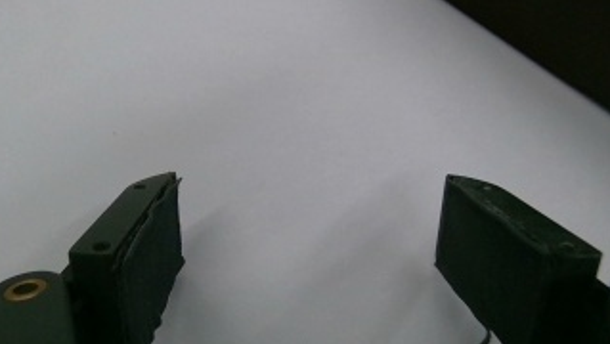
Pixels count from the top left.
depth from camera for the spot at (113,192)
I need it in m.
0.12
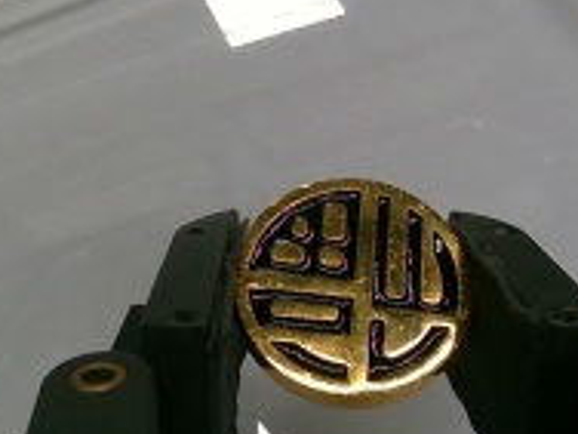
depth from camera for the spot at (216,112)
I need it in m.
0.17
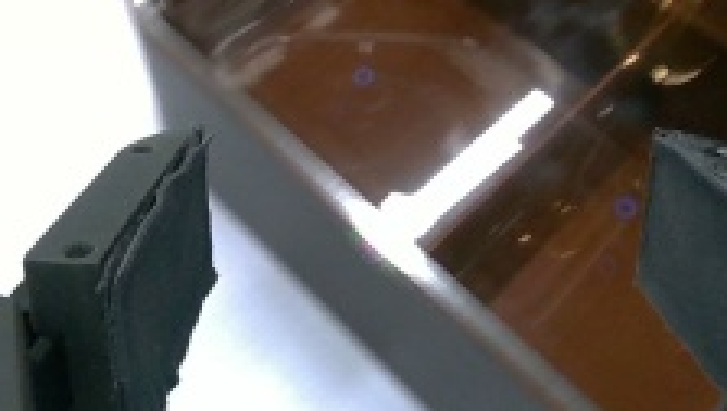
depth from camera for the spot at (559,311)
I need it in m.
0.21
